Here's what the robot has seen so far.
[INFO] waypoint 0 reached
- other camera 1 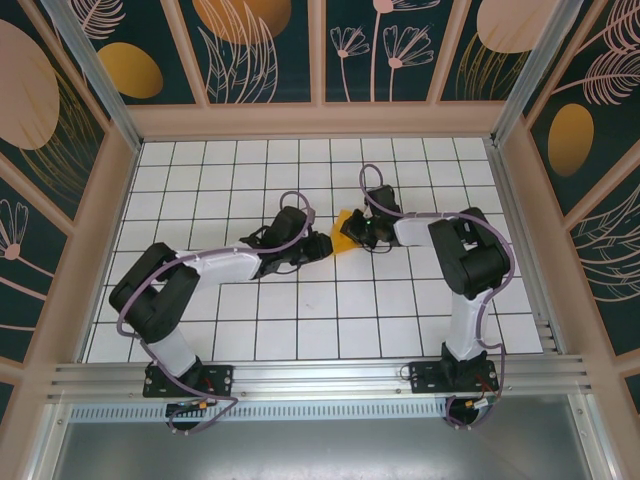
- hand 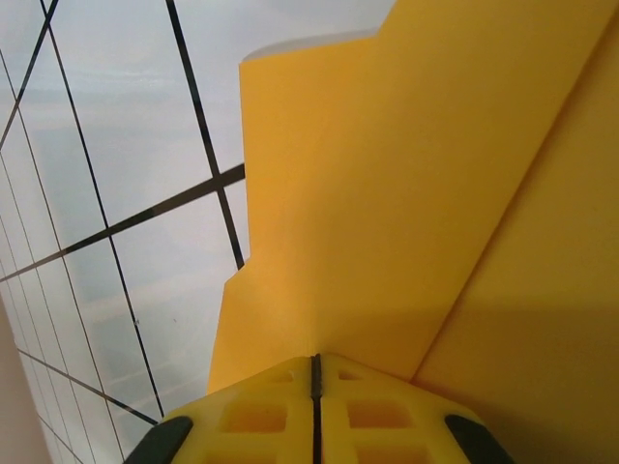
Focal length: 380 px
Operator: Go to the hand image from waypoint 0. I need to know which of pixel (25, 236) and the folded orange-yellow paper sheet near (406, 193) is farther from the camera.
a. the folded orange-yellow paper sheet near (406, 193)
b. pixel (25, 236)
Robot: b
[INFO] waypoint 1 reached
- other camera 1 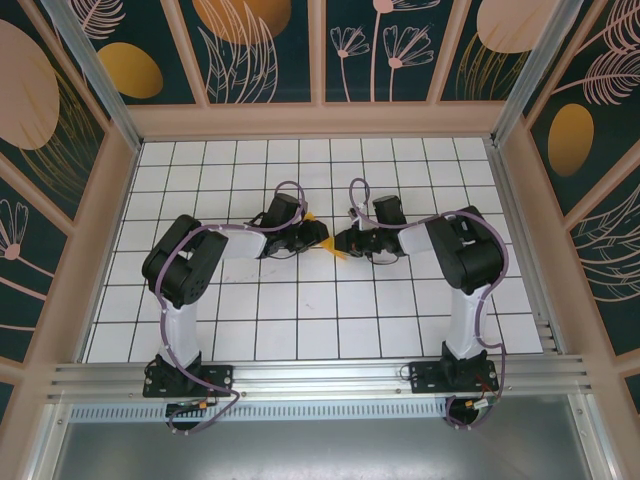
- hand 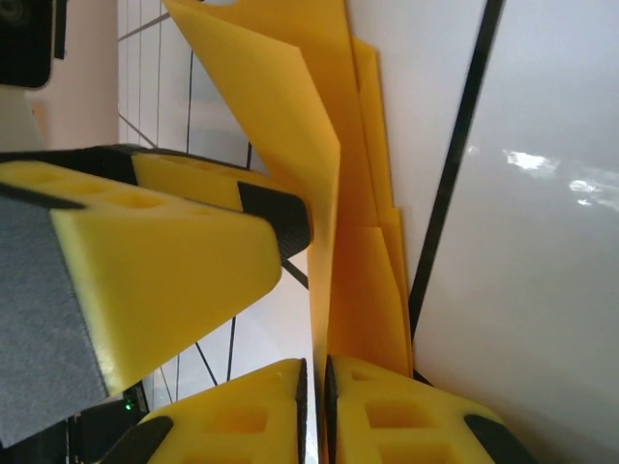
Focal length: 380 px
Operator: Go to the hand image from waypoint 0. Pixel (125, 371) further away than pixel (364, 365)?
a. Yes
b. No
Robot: a
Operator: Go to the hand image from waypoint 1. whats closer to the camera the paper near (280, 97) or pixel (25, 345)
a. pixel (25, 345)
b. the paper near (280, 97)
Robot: a
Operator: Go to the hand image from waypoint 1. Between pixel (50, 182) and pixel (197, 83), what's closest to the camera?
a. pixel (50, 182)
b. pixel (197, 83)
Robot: a
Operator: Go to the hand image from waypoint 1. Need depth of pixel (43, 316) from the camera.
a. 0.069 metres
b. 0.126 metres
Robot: a
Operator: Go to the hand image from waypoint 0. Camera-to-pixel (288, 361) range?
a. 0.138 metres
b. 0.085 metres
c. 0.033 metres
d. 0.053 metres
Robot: b
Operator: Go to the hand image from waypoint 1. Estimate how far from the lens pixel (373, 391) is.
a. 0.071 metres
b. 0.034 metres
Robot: a
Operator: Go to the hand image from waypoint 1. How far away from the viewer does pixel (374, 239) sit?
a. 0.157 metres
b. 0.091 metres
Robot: b
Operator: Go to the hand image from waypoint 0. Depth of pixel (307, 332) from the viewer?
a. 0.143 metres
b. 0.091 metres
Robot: b
